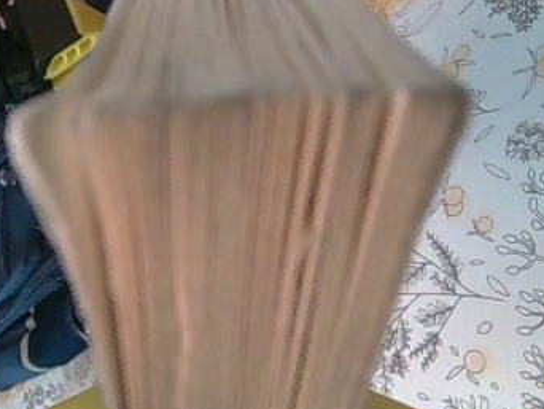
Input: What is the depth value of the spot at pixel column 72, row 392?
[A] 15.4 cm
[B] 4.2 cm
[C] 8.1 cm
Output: C
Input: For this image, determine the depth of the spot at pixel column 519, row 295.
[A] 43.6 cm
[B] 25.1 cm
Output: B
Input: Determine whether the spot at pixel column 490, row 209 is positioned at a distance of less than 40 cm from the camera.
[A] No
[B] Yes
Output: B
